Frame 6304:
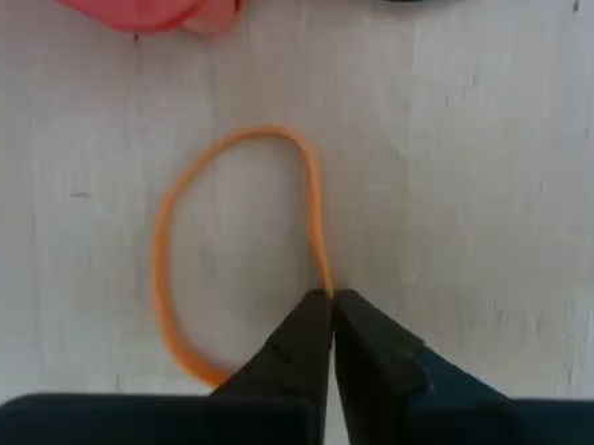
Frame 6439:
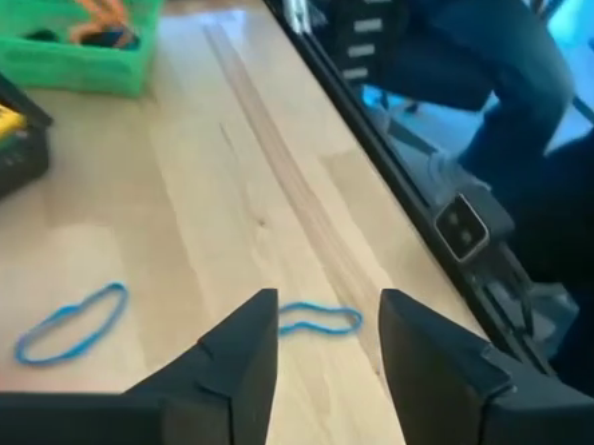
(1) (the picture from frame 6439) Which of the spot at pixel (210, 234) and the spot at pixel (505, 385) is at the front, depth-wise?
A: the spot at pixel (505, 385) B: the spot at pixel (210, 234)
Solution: A
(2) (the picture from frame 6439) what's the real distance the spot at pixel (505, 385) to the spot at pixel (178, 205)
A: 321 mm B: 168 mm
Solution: A
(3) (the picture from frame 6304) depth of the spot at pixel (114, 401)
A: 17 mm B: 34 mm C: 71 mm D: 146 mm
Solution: B
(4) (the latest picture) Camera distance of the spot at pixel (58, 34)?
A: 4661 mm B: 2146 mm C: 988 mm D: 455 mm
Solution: D
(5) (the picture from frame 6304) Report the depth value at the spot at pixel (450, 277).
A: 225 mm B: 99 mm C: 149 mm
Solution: B
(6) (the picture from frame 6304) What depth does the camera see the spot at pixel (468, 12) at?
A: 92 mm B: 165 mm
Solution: A
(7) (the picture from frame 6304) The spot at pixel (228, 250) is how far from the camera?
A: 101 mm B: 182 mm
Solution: A
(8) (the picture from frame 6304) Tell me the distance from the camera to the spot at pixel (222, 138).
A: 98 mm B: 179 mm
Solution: A
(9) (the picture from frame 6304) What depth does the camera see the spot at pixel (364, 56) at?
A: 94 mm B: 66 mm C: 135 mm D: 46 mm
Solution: A
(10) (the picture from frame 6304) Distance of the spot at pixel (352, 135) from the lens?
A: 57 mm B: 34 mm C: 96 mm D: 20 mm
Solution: C
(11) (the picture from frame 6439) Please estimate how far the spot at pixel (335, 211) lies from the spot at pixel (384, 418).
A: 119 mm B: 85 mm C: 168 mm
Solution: C
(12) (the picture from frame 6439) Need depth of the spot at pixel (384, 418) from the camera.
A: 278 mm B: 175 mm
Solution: A
